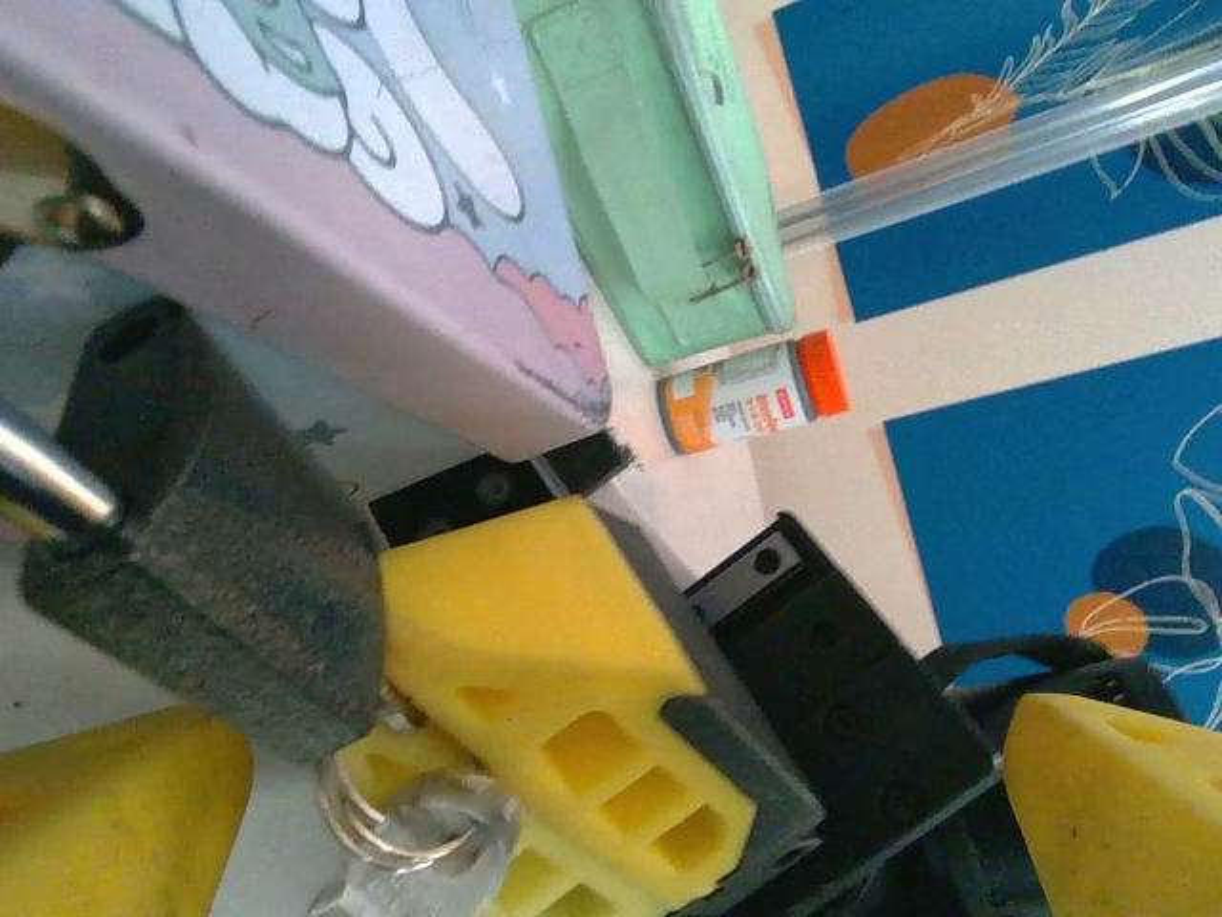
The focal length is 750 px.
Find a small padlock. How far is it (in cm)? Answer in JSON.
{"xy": [210, 545], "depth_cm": 5.1}
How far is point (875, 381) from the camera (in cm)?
76.1
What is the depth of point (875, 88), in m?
0.658
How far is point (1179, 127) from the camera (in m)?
0.701
